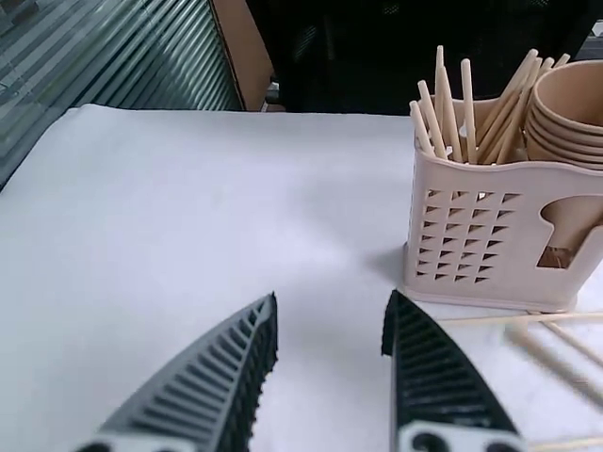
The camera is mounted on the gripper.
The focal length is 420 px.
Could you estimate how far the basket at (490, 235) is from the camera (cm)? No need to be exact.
Depth: 29cm.
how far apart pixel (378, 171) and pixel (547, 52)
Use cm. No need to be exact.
Roughly 35cm.
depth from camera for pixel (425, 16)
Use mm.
Around 597mm.
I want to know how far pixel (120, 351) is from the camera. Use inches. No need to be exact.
Depth: 15in.
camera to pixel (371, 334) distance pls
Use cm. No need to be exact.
That's 36cm.
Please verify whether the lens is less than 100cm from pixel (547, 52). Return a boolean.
true
